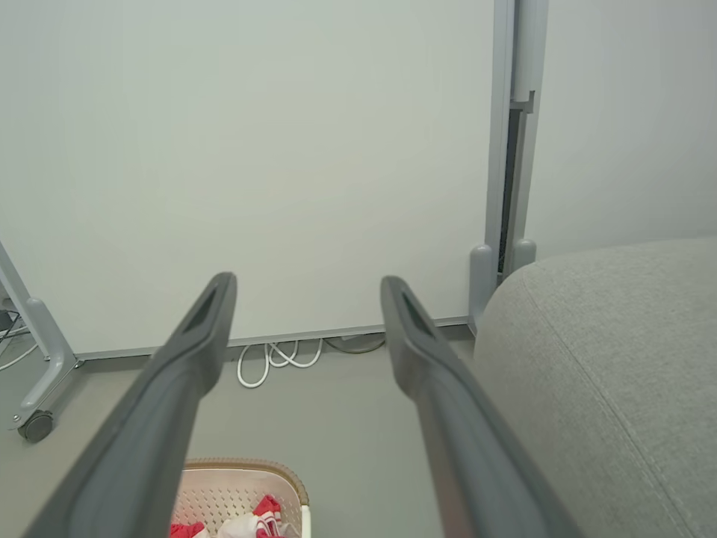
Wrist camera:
Which is the far one, pixel (589,458) or pixel (89,57)?
=> pixel (89,57)
Which is nearer to the camera, would you say: the basket located at (225,486) or pixel (226,239)?
=> the basket located at (225,486)
I need to know if pixel (475,278) is closer than 35 centimeters to the camera.
=> no
